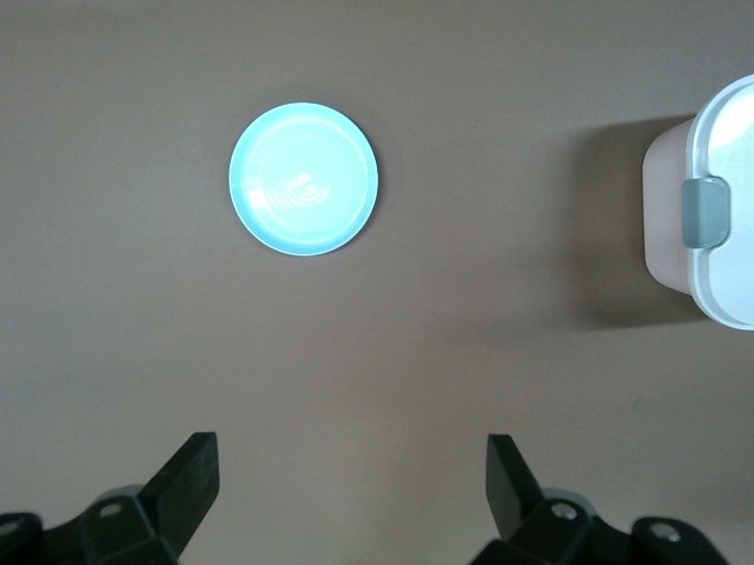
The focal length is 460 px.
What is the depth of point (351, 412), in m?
0.622
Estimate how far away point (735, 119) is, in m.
0.408
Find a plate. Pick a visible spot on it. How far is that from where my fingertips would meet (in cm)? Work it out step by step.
Where the fingertips would meet: pixel (352, 460), depth ≈ 16.4 cm
Plate: pixel (302, 177), depth ≈ 57.4 cm
Ahead = object depth - fingertip depth = 57.4 - 16.4 = 41.0 cm
Right of the fingertips ≈ -8.8 cm
Down from the fingertips ≈ -20.1 cm
Straight-line distance = √(ahead² + right² + down²) = √(41.0² + (-8.8)² + (-20.1)²) = 46.5 cm
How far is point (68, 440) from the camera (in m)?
0.641
